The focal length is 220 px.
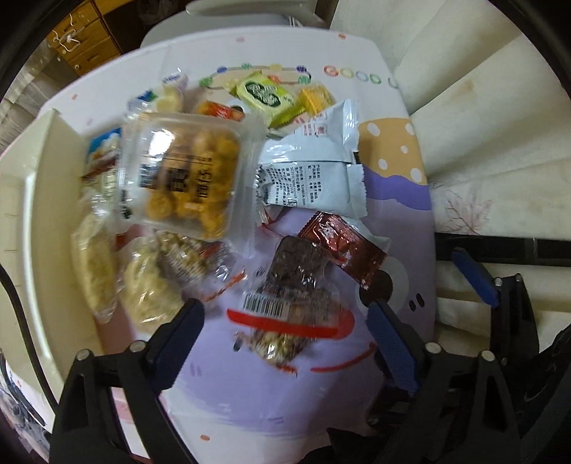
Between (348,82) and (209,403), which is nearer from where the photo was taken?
(209,403)

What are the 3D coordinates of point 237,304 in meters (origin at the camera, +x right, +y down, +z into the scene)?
(-0.040, 0.053, 0.178)

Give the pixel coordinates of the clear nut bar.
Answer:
(285, 303)

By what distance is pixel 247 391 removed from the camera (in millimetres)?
175

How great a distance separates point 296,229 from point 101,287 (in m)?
0.170

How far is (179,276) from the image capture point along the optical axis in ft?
0.537

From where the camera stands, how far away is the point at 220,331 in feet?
0.576

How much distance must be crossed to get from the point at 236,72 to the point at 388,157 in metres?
0.193

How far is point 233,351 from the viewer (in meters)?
0.176

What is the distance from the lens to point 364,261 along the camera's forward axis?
191 mm

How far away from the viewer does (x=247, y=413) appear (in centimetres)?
17.3

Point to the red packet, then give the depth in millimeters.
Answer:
(343, 242), 188 millimeters

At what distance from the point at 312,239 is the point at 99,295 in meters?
0.186

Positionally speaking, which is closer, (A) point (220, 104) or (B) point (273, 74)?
(A) point (220, 104)

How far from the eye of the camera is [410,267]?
0.199 meters

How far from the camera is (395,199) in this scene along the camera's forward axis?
7.85 inches

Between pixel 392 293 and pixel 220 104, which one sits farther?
pixel 392 293

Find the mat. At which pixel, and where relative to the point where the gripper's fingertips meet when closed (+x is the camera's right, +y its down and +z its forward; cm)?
(249, 403), offset (-3.4, 12.5, 4.4)

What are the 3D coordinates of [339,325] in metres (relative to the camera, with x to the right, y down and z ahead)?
(0.050, 0.076, 0.187)

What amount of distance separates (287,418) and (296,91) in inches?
13.71

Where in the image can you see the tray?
(39, 170)
